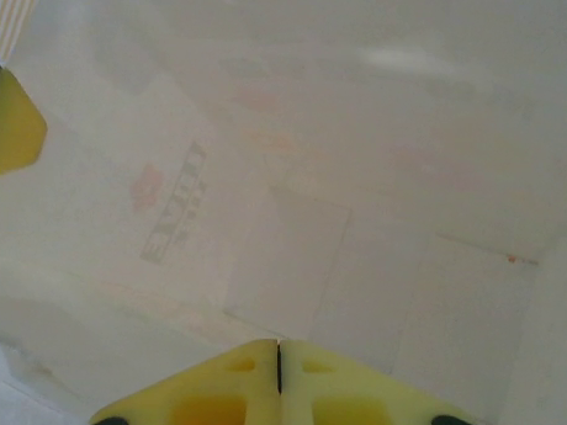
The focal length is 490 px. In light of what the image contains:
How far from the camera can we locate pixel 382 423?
0.07m

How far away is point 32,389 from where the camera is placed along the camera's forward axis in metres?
0.36

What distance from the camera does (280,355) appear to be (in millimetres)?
84

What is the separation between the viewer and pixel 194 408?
7.3 cm

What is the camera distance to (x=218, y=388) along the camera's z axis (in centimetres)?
7.3

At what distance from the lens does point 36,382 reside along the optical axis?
1.196 feet

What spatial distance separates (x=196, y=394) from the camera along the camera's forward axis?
0.237 feet

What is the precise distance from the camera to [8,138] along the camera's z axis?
13.9 centimetres
